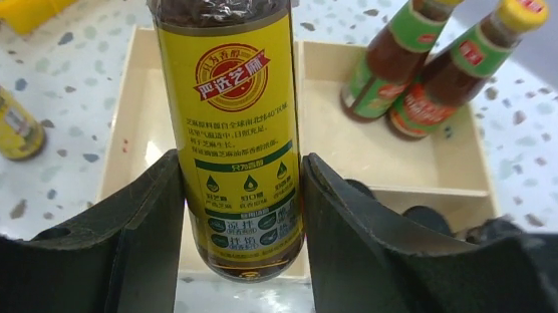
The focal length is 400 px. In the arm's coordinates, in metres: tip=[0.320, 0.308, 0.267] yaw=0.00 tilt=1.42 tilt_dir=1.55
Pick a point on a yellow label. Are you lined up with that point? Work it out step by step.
Yellow label: pixel (230, 78)
Going straight down, the gripper lands at: (244, 161)
Offset right in the picture ≈ -0.009 m
Offset up in the picture ≈ -0.005 m, after correcting for the viewing angle (in raw pixels, the point is above the landing spot)
Picture right, in the arm's axes = (cos(yaw), sin(yaw)) = (cos(0.00), sin(0.00)) = (1.000, 0.000)
Picture up, in the arm's axes = (-sin(yaw), cos(yaw)) = (0.000, 1.000)
Move = offset right × picture right + offset up × picture up = -0.009 × (1.000, 0.000) + (-0.005) × (0.000, 1.000) = (-0.009, -0.005) m
Target = tip + move = (0.320, 0.308) + (-0.009, -0.005) = (0.311, 0.303) m
Distance to move = √((-0.009)² + (-0.005)²) = 0.010 m
Lined up (within 0.02 m)? 0.010 < 0.02, so yes
